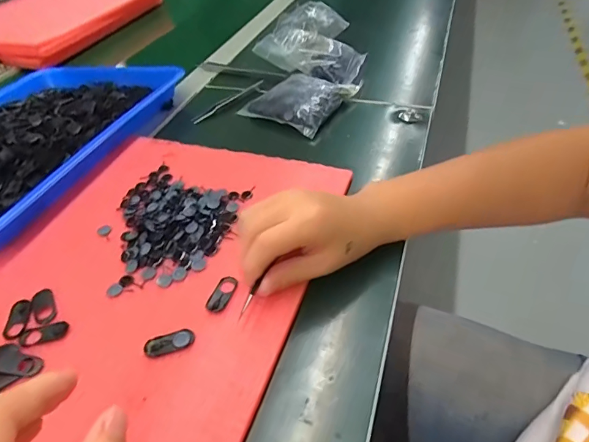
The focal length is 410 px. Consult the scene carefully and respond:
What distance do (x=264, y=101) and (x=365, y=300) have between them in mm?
280

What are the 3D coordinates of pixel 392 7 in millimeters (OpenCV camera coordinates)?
(239, -522, 1013)

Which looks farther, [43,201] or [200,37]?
[200,37]

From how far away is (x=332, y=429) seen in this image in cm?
23.3

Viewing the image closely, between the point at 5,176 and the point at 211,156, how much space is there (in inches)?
7.83

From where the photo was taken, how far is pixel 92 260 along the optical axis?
32.4 cm

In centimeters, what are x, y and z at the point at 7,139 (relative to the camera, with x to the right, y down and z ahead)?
(-30.6, -8.7, 44.2)

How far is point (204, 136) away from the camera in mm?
507

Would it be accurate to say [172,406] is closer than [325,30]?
Yes

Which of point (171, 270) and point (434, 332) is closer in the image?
point (171, 270)

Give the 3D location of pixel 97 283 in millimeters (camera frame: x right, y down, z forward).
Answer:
(-146, 46, 307)

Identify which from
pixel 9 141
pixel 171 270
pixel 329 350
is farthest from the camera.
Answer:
pixel 9 141

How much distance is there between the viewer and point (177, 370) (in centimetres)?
25.5

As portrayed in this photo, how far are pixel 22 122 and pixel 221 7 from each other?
1.049 meters

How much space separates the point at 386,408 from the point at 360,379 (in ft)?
0.495

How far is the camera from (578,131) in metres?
0.312

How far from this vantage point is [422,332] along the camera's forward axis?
38.2 centimetres

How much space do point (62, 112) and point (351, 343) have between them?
1.446 ft

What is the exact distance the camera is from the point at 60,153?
41.9 cm

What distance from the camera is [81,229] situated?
0.349 meters

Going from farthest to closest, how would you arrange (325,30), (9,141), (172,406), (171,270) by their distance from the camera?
(325,30) → (9,141) → (171,270) → (172,406)

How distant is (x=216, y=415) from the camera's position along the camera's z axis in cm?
23.4

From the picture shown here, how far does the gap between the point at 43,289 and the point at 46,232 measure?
0.062 metres
